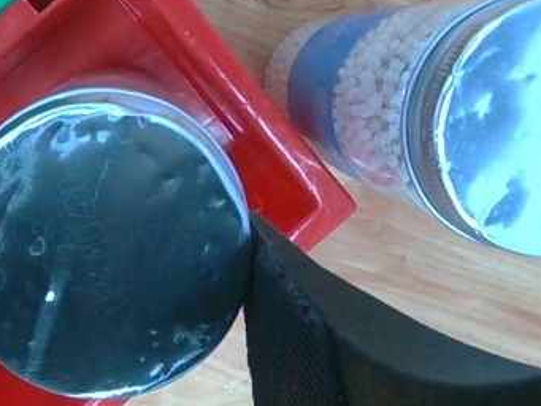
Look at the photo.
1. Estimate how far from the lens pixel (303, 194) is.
22.5 centimetres from the camera.
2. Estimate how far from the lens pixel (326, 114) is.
21.5 centimetres from the camera.
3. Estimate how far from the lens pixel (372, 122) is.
18.3 centimetres from the camera.
